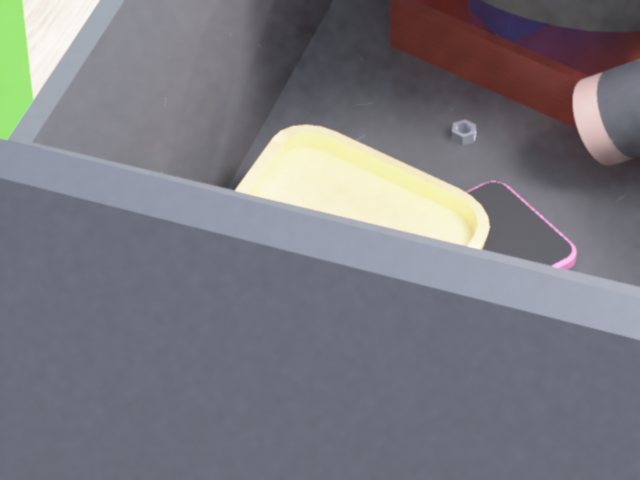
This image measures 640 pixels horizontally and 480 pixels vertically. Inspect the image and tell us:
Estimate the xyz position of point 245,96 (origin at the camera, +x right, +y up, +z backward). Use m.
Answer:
(-0.041, 0.078, -1.446)

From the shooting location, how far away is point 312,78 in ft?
4.99

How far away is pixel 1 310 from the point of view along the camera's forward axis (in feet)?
3.36

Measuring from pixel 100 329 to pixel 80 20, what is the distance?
1.89 meters

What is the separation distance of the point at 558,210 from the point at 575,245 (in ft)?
0.09

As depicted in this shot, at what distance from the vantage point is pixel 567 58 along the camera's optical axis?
5.009 ft

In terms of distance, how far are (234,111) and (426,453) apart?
0.47m

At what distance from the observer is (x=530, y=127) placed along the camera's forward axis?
4.882 feet

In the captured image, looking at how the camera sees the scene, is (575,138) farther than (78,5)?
No

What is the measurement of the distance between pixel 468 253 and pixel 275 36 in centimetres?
39.9

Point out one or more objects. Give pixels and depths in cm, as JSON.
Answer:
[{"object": "nut", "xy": [463, 136], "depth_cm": 147.3}]

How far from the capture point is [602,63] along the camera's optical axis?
4.997ft

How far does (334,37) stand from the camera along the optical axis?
1547mm

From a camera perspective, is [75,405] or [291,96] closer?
[75,405]

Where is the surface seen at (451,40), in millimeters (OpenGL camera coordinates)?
(75, 113, -1506)

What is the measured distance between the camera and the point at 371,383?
0.98 metres

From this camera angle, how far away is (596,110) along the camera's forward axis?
140.8 cm

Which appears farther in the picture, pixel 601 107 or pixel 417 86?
pixel 417 86
